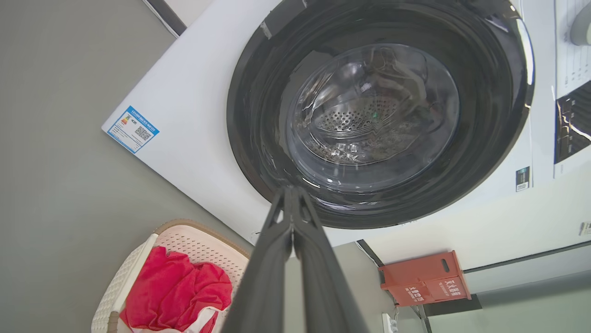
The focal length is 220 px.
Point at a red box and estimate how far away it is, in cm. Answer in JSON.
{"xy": [425, 278], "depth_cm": 121.9}
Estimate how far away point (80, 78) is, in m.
0.474
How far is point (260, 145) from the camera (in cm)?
39.6
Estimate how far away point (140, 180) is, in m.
0.487
